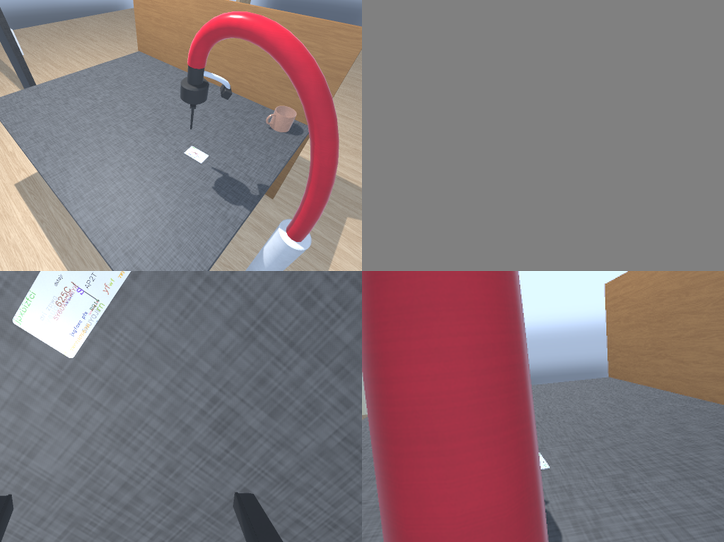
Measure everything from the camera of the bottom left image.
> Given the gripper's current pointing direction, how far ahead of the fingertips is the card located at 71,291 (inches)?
7.8 inches
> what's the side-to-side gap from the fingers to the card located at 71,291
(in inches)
1.5 inches to the left
